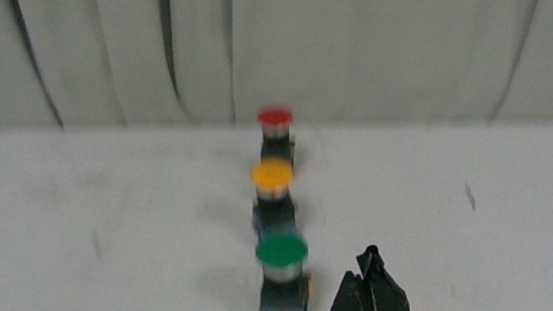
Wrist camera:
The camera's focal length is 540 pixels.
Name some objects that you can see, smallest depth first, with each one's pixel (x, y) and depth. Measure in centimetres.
green push button: [281, 257]; 37.6 cm
yellow push button: [273, 176]; 47.1 cm
red push button: [279, 116]; 56.1 cm

